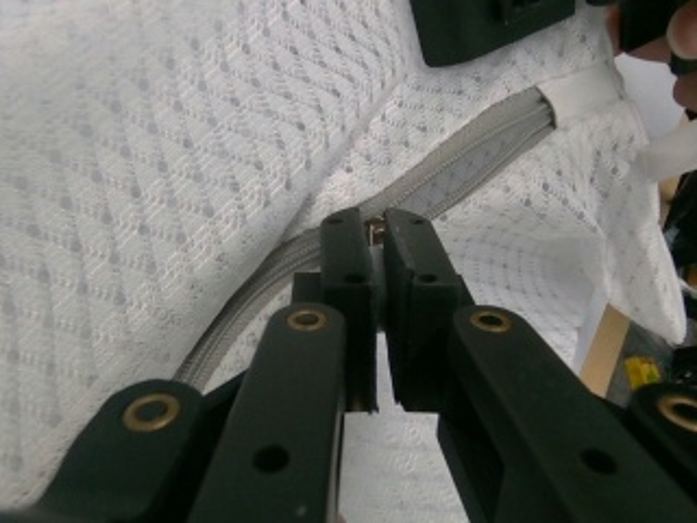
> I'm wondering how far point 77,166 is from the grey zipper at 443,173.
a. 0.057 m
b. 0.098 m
b. 0.098 m
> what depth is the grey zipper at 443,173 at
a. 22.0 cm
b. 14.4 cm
b. 14.4 cm
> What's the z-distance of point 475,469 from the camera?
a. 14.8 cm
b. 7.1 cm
b. 7.1 cm
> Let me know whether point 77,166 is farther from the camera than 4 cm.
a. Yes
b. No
a. Yes
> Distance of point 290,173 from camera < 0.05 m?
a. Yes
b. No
b. No
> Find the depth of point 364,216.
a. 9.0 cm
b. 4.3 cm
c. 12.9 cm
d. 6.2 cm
c. 12.9 cm
